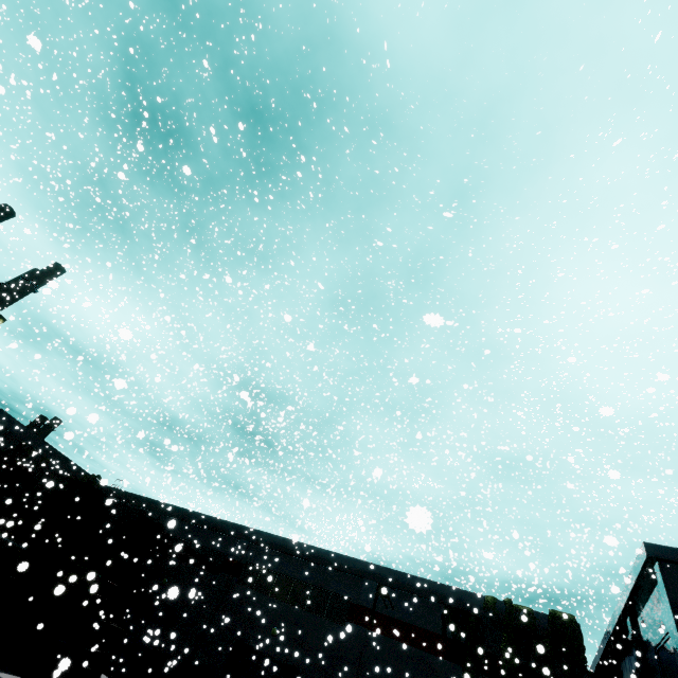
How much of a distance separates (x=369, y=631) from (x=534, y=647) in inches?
354

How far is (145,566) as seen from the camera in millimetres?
28812

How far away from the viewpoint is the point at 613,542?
5492 millimetres

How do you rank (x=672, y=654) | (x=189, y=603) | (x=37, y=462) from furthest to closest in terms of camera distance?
(x=37, y=462), (x=189, y=603), (x=672, y=654)

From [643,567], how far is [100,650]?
31.5 metres

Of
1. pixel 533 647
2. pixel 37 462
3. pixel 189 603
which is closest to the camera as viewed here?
pixel 533 647

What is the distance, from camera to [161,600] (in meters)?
26.1

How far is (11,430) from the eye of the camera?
31.3 meters

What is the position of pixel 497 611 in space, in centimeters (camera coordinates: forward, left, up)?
(1917, -896, -1543)

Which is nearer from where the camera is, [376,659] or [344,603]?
[376,659]

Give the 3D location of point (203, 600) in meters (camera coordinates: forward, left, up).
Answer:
(25.11, 10.00, -19.34)

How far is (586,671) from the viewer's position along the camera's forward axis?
16438mm

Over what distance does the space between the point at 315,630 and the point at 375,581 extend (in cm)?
474

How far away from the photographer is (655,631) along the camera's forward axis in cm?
2092

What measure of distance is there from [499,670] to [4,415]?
42.3 m

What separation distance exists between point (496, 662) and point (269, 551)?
16.1 m

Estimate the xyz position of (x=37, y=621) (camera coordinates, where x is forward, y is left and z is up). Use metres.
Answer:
(17.16, 15.25, -14.29)

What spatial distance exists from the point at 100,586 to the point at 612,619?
36769 mm

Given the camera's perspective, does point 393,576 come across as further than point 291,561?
No

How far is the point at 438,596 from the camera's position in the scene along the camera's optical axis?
2059 cm

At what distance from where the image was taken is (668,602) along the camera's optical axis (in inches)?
686

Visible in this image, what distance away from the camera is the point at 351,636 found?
67.2 ft

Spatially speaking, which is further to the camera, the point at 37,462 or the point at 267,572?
the point at 37,462
